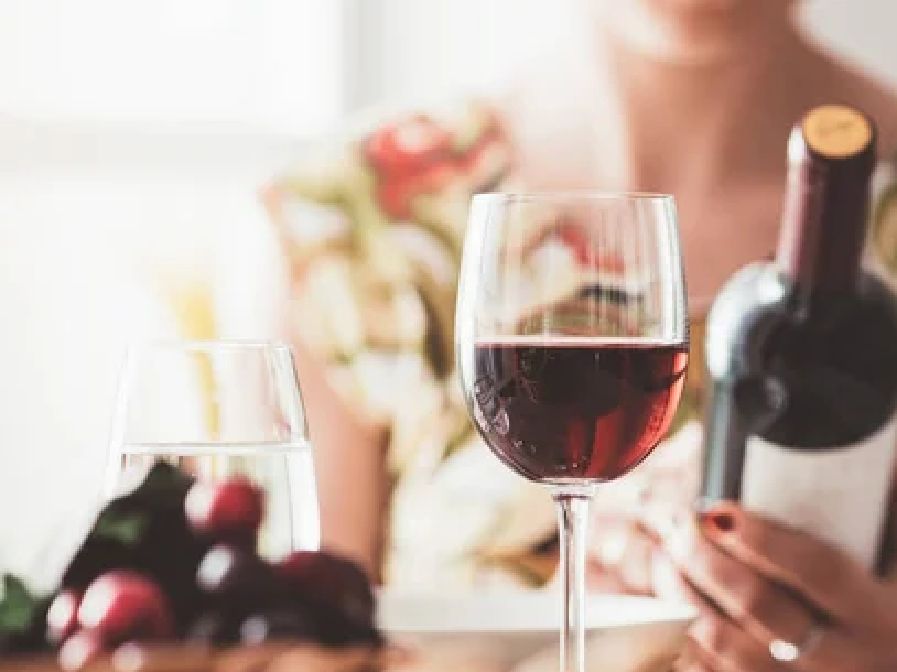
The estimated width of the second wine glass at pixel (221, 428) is 0.077 m.
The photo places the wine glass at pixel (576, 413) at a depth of 1.013 m.
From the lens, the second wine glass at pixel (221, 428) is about 1.033 m away.
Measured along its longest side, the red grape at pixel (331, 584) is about 0.028 m.
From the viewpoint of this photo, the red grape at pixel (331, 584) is 0.848 m away.
